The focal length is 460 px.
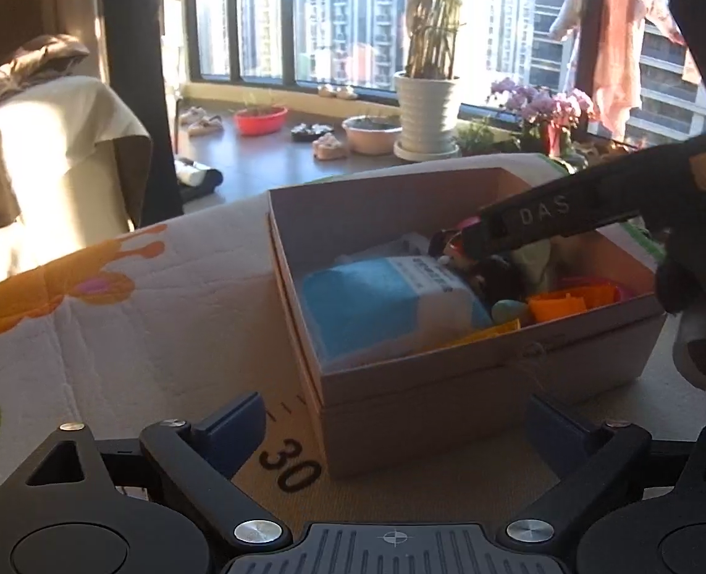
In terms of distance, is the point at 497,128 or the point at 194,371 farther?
the point at 497,128

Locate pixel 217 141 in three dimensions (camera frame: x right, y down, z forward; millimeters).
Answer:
(-846, -888, 2673)

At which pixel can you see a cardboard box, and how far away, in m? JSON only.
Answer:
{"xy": [454, 384], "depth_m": 0.185}

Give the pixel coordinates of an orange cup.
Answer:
(562, 304)

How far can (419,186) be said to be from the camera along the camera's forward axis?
1.162 feet

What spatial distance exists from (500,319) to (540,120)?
63.96 inches

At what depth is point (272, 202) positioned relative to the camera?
32.4cm

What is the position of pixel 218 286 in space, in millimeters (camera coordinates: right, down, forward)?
(-103, 0, 343)

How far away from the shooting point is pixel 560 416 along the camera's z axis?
0.353ft

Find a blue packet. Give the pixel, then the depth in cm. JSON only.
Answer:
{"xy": [380, 304], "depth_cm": 24.6}

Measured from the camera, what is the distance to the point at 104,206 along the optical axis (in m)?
0.85

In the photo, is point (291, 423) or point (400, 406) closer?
point (400, 406)

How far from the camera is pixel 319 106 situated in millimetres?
2798

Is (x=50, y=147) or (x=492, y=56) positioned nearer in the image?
(x=50, y=147)

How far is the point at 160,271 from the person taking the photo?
1.181 feet

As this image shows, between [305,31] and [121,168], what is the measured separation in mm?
2562

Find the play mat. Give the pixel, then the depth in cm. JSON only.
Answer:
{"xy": [83, 322], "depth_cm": 30.7}

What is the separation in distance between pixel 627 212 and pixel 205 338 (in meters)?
0.26

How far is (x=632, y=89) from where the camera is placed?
166.9 centimetres

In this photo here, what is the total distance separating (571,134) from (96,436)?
2.08 metres

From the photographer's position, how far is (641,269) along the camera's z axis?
0.23m
